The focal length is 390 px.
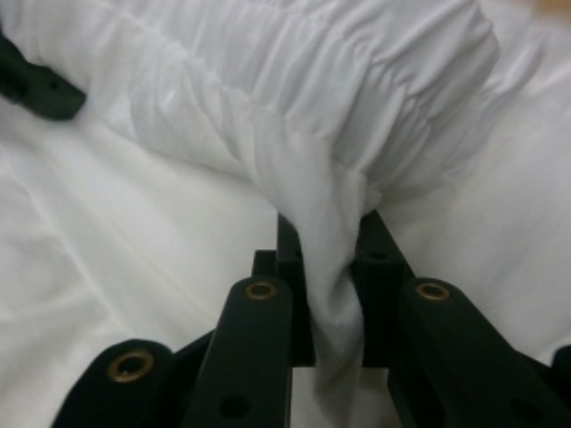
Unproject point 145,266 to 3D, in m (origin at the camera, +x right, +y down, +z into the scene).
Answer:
(-0.048, 0.018, 0.132)

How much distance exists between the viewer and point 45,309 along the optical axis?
0.408ft

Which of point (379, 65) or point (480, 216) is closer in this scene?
point (379, 65)

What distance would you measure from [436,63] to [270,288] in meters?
0.06

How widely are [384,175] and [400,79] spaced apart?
26mm

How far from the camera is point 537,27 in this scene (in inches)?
6.85

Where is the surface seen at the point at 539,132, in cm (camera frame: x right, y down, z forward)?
(10.0, -3.2, 15.1)

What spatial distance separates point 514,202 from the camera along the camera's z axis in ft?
0.44

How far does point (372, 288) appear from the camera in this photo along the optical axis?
0.08 meters

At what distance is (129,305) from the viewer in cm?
12.5

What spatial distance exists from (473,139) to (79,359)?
0.505 ft

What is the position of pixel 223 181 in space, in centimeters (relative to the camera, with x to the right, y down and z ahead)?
(-2.1, -1.1, 13.4)

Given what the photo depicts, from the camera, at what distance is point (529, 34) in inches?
6.69

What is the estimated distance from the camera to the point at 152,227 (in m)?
0.14

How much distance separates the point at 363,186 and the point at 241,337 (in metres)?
0.05

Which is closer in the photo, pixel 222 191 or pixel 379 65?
pixel 379 65

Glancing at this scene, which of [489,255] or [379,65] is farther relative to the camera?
[489,255]

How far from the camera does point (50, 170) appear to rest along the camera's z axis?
0.16 metres

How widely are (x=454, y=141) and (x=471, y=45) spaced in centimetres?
4.8

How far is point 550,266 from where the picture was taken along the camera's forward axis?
0.394 ft

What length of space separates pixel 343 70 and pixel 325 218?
3.3 centimetres
